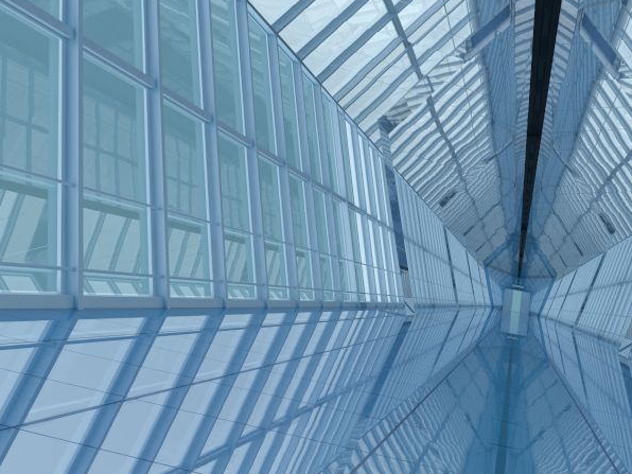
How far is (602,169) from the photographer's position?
2076 cm

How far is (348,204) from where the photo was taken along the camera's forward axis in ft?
72.4

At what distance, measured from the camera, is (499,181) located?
25.1m

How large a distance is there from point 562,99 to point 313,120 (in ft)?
71.9

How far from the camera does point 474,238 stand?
192 ft

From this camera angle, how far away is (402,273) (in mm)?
22285

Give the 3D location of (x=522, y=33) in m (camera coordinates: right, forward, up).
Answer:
(2.40, 10.21, 2.27)

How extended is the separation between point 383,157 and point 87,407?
18.7 m

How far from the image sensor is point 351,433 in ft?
14.0

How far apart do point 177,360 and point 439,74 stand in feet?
31.2

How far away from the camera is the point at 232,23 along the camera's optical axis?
3406 cm

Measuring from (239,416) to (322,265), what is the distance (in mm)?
28115

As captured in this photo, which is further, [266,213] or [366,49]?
[266,213]

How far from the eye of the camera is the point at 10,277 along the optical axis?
34.9m

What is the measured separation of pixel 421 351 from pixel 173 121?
22578mm

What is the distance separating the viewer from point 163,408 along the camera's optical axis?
158 inches

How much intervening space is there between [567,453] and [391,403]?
104cm

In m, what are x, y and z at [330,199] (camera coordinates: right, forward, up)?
(0.30, 19.69, 0.78)

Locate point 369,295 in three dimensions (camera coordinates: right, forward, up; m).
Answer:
(1.23, 21.91, -1.24)

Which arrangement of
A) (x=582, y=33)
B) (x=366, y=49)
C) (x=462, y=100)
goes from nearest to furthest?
(x=582, y=33)
(x=366, y=49)
(x=462, y=100)

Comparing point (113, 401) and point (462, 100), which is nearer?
point (113, 401)

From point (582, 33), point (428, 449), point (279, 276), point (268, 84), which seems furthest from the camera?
point (268, 84)

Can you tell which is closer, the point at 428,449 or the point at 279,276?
the point at 428,449
